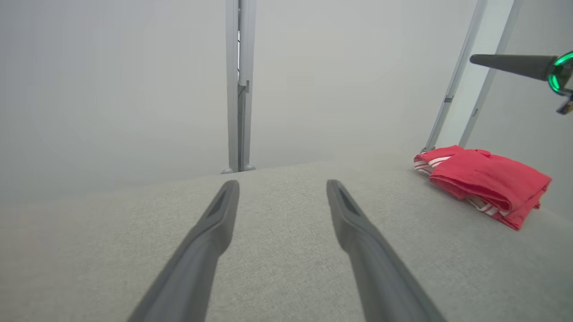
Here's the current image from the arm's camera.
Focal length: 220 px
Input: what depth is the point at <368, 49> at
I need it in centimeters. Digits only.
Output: 72.2
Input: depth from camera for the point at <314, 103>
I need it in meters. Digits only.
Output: 0.720
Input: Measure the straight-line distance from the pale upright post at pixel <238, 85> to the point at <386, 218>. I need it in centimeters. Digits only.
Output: 48.9
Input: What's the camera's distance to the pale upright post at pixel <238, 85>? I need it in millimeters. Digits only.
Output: 599
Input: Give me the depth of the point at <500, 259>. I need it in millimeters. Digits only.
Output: 247
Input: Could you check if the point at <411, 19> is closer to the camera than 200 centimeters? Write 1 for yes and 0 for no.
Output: 1
